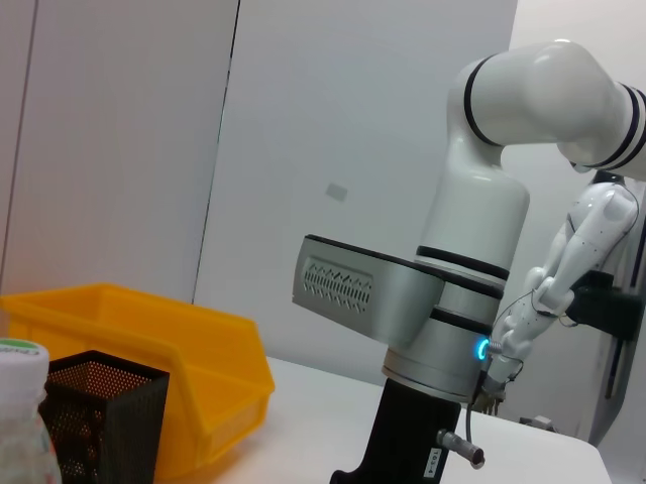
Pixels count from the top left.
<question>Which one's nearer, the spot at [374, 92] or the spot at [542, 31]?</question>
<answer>spot at [374, 92]</answer>
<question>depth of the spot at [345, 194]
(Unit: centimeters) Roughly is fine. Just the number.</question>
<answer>92</answer>
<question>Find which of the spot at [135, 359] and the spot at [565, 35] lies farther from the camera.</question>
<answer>spot at [565, 35]</answer>
